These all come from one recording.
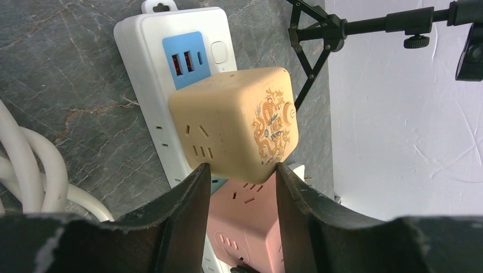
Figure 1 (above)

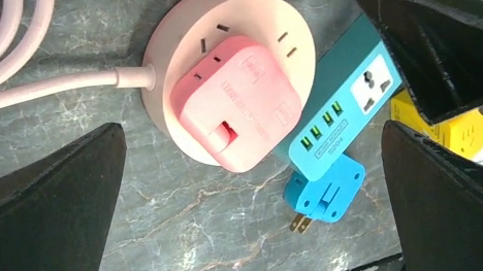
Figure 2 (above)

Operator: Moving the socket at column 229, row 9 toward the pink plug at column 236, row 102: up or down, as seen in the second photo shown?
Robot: Down
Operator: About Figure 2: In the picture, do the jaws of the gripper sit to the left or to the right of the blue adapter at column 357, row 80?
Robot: Left
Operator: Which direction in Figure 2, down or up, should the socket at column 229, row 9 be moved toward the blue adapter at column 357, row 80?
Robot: Down
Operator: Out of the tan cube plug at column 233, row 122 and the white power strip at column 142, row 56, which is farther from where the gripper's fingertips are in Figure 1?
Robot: The white power strip
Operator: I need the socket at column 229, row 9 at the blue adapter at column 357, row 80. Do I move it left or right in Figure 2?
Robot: Right
